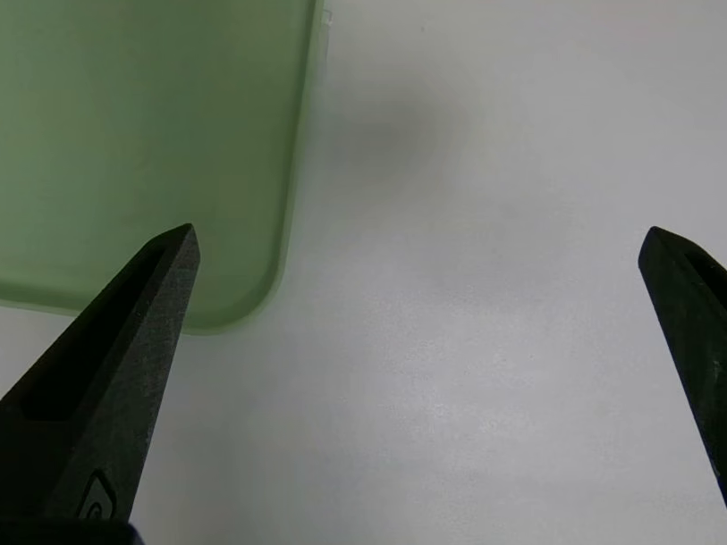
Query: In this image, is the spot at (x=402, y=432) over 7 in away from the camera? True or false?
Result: True.
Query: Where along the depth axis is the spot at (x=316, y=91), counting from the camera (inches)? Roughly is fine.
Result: 9 in.
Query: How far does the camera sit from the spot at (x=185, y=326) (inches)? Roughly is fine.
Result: 10 in.
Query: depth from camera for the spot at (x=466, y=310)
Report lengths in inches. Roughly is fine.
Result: 10 in.
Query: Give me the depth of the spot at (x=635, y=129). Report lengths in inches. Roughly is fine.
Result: 10 in.
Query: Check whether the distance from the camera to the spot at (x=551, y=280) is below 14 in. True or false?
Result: True.
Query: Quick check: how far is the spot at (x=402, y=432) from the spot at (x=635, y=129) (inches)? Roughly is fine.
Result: 7 in.
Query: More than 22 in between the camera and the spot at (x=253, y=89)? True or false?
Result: False.
